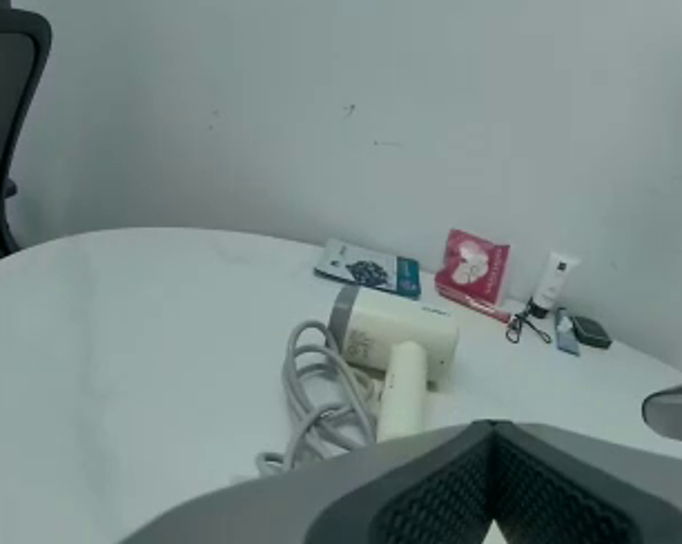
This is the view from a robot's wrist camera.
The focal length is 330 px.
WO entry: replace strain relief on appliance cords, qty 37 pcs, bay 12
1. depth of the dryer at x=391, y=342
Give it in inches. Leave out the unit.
12.3
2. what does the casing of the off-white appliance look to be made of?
Hard plastic
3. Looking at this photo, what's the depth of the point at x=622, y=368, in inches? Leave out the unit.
16.3
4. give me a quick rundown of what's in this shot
A white table against a pale wall holds an off-white hair dryer with a coiled cord, with a few packets, a white tube and other small items near the back edge, and gripper parts at the bottom.
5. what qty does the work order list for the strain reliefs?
The work order lists 37 pcs.
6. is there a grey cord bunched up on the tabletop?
Yes, a grey cord is looped up on the table.
